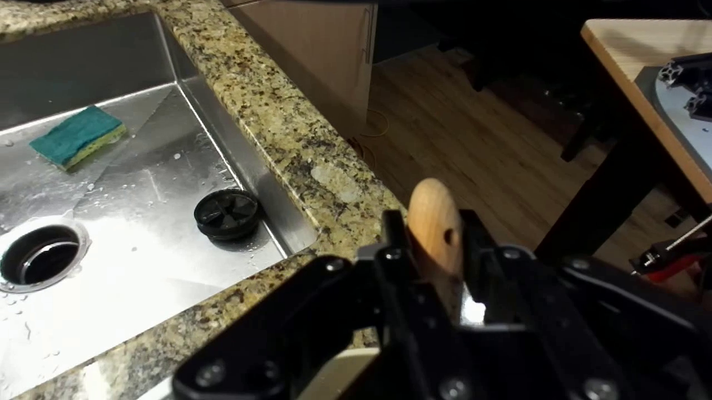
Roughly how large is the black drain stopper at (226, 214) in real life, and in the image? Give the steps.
Physical span: about 8.5 cm
Edge pixels: (194, 214), (257, 214)
Span in pixels = 257 - 194 = 63 px
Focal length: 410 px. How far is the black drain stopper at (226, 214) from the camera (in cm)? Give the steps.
Depth = focal length * physical span / span in pixels = 410 * 8.5 / 63 = 55.3 cm
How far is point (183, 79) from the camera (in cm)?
68.8
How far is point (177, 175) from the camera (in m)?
0.625
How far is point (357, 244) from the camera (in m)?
0.385
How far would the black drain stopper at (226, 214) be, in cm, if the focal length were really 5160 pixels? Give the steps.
Depth = focal length * physical span / span in pixels = 5160 * 8.5 / 63 = 696.2 cm
